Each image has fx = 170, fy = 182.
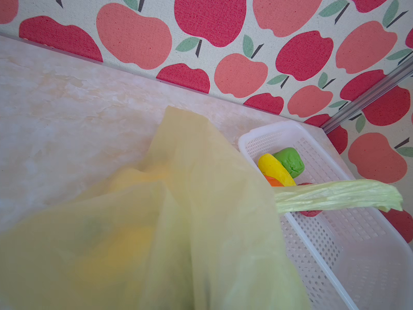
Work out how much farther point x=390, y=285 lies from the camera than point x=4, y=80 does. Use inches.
2.8 inches
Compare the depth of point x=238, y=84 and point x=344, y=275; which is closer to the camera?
point x=344, y=275
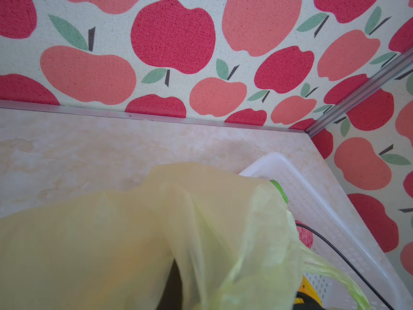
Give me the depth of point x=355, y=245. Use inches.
16.3 inches
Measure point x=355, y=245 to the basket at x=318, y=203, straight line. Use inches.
3.9 inches
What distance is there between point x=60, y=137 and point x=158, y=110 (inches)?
9.8 inches
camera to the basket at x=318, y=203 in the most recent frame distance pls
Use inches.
17.1 inches
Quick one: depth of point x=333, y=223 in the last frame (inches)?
16.8 inches
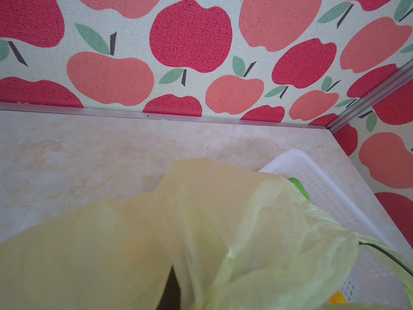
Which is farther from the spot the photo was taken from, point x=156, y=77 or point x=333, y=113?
point x=333, y=113
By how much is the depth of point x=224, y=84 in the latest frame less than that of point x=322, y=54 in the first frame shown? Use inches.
3.9 inches
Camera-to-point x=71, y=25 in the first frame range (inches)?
14.8 inches
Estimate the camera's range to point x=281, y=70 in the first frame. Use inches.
23.9 inches
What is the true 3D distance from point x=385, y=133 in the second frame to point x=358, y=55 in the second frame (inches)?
10.7 inches
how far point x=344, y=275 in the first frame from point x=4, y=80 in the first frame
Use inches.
30.8 inches
